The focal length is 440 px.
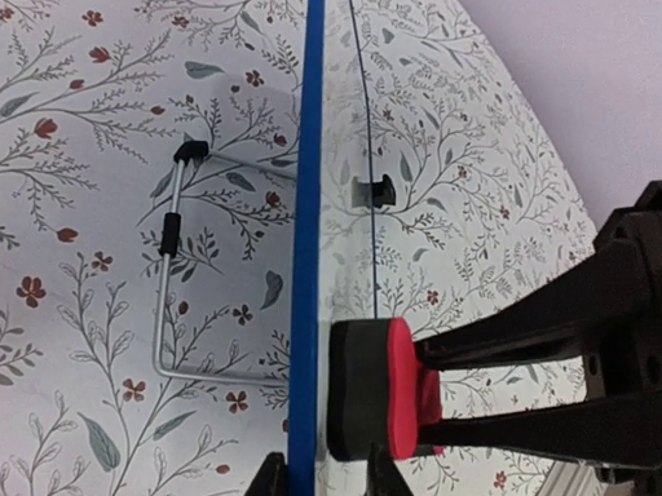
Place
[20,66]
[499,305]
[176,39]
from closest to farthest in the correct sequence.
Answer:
[20,66]
[176,39]
[499,305]

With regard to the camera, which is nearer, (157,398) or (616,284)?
(616,284)

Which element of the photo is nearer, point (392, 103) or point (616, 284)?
point (616, 284)

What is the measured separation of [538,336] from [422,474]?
0.24 meters

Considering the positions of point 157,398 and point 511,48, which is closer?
point 157,398

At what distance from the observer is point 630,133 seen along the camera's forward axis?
58.4cm

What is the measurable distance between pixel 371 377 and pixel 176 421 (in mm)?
168

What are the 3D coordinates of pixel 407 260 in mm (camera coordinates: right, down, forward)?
(64, 10, 366)

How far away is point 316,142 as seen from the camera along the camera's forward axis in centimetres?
11.1

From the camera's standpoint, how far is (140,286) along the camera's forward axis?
24.0 cm

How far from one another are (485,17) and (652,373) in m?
0.76

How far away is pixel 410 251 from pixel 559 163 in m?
0.42

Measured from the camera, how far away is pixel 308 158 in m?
0.11

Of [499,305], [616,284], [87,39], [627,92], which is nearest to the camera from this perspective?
[616,284]

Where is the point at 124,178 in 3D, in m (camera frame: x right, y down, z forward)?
(-0.129, -0.043, 0.254)

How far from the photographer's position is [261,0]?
0.38m

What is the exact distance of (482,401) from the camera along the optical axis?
1.192 feet

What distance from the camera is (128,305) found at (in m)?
0.23

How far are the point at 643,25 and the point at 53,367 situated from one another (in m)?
0.81

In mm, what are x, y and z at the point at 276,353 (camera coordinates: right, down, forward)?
(-35, 67, 274)

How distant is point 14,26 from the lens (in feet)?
0.77

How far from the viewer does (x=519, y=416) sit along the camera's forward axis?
0.337 ft

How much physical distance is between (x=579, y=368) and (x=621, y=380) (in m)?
0.43
